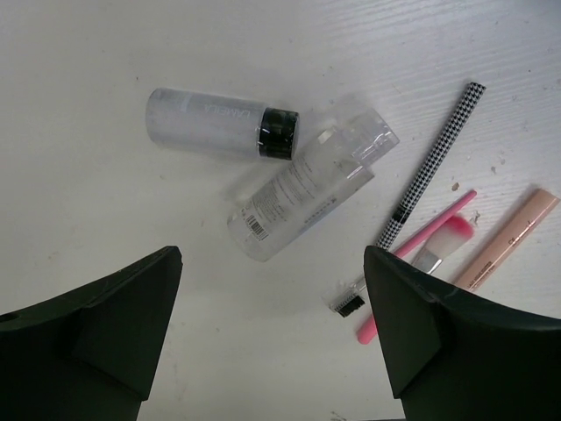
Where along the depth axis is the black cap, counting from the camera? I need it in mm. 201 mm
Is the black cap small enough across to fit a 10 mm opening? no
